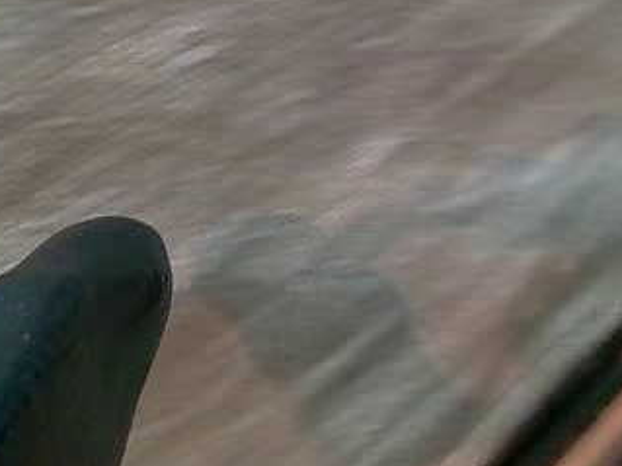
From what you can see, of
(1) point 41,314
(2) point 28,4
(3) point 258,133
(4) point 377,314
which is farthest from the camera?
(4) point 377,314

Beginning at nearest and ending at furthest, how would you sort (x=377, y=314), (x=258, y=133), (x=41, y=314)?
(x=41, y=314) → (x=258, y=133) → (x=377, y=314)

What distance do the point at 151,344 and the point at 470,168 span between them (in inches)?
4.17

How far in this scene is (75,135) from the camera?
0.379 ft

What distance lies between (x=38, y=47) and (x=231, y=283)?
60 millimetres

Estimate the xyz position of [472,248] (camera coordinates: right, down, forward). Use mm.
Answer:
(40, 4, 197)

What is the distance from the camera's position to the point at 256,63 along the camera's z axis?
13.1 centimetres

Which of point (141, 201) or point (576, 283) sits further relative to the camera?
point (576, 283)

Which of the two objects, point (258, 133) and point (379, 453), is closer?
point (258, 133)

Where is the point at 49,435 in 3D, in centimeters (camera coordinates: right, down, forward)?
(-2.2, 1.7, 7.0)

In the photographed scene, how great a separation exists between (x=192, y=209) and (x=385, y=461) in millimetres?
108

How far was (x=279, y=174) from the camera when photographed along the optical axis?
14.6 centimetres

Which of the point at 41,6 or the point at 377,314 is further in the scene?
the point at 377,314

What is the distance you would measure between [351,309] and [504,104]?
5.9 centimetres

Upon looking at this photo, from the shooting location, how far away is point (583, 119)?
206mm

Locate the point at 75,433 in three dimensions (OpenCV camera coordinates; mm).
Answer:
(-22, 18, 76)

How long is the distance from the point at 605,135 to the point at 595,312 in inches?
2.56

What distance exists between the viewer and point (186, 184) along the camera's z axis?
133 mm

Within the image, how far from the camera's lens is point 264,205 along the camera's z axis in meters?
0.147

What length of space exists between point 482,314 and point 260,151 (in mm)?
97

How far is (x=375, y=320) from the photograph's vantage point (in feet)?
0.607

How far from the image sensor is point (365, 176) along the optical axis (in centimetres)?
16.2

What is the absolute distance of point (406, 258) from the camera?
0.599 ft
